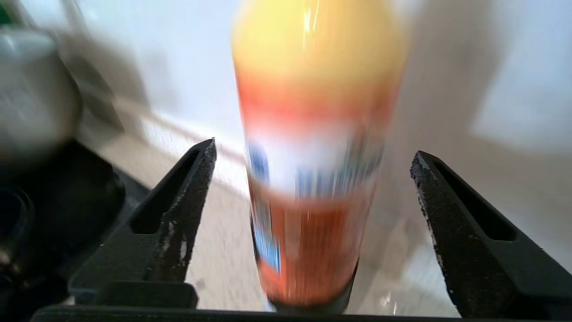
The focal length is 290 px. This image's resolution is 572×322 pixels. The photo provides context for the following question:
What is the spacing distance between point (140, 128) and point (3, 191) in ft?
0.496

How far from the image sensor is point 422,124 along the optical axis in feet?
0.573

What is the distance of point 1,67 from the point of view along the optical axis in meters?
0.271

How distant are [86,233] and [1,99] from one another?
155mm

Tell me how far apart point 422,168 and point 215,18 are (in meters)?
0.198

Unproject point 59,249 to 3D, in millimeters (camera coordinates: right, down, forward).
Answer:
(-199, 74, 252)

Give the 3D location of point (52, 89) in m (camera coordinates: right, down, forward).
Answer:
(-0.264, -0.086, 0.323)

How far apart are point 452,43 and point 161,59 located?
0.886 ft

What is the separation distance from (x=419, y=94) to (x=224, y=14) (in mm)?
156

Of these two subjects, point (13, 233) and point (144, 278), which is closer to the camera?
point (144, 278)

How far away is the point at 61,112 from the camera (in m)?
0.339

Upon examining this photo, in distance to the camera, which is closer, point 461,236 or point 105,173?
point 461,236

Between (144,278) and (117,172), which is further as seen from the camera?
(117,172)

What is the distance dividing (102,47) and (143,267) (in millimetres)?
396

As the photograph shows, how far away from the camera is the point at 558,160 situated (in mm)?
145

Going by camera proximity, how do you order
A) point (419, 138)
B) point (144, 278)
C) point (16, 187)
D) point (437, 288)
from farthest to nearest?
point (16, 187) > point (437, 288) > point (419, 138) > point (144, 278)

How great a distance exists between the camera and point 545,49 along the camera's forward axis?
0.125m

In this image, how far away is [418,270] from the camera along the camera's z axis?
231 mm

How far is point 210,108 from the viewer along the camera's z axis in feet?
0.951

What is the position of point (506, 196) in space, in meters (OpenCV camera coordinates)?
(0.129, 0.018, 0.169)

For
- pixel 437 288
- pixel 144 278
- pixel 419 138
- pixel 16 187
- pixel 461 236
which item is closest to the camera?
pixel 144 278

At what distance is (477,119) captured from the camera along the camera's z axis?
6.14 inches

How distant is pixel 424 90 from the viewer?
0.537ft
